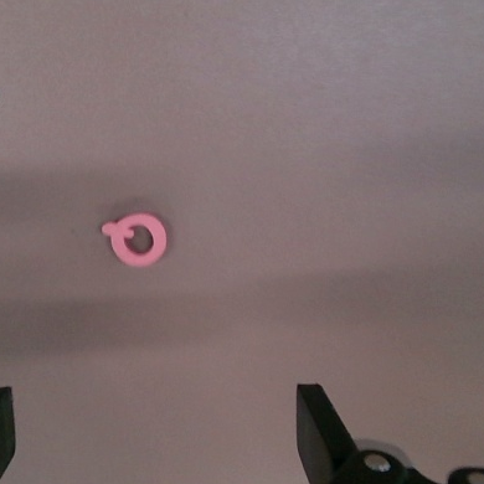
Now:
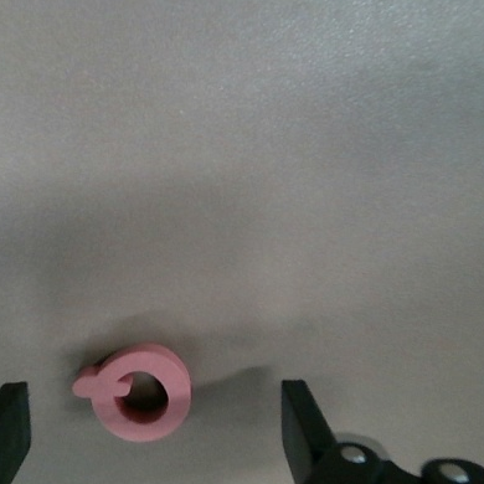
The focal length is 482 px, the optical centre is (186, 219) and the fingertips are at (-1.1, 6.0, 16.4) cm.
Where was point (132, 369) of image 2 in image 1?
[136, 222]
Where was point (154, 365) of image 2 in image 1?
[149, 221]
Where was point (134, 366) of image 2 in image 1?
[137, 221]
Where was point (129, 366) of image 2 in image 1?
[134, 221]
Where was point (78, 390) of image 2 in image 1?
[105, 229]
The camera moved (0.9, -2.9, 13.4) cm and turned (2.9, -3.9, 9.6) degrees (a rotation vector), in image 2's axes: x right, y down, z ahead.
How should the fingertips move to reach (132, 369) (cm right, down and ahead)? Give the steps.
In image 1: (136, 222)
Lens distortion: small
With the camera's turn undone = (136, 222) rotated by (-2.9, 3.9, -9.6) degrees = (172, 252)
Shift in y = 252 − 369 = -117 px
Pixels from centre = 252 − 219 = 33 px
Depth = (focal length × move down − pixels from centre × move ahead) ÷ shift = (482 × (-2.9) − 33 × 13.4) ÷ (-117) = (-1397.8 − 442.2) ÷ (-117) = -1840 ÷ (-117) = 15.7 cm
Right of the camera = (x − centre x) × depth ÷ focal length = (132 − 186) × 15.7 ÷ 482 = -1.8 cm
Down from the camera = (y − centre y) × depth ÷ focal length = (369 − 219) × 15.7 ÷ 482 = 4.9 cm
Offset = (right, down, depth) − fingertips = (-1.8, 4.9, 15.7) − (-1.1, 6.0, 16.4) = (-0.7, -1.1, -0.7) cm
Is that point where the fingertips would close? maybe
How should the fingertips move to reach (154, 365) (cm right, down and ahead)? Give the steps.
In image 1: (149, 221)
Lens distortion: small
With the camera's turn undone = (149, 221) rotated by (-2.9, 3.9, -9.6) degrees = (185, 249)
Shift in y = 249 − 365 = -116 px
Pixels from centre = 249 − 219 = 30 px
Depth = (focal length × move down − pixels from centre × move ahead) ÷ shift = (482 × (-2.9) − 30 × 13.4) ÷ (-116) = (-1397.8 − 402) ÷ (-116) = -1799.8 ÷ (-116) = 15.5 cm
Right of the camera = (x − centre x) × depth ÷ focal length = (154 − 186) × 15.5 ÷ 482 = -1.0 cm
Down from the camera = (y − centre y) × depth ÷ focal length = (365 − 219) × 15.5 ÷ 482 = 4.7 cm
Offset = (right, down, depth) − fingertips = (-1.0, 4.7, 15.5) − (-1.1, 6.0, 16.4) = (0.1, -1.3, -0.9) cm
Is that point where the fingertips would close? maybe
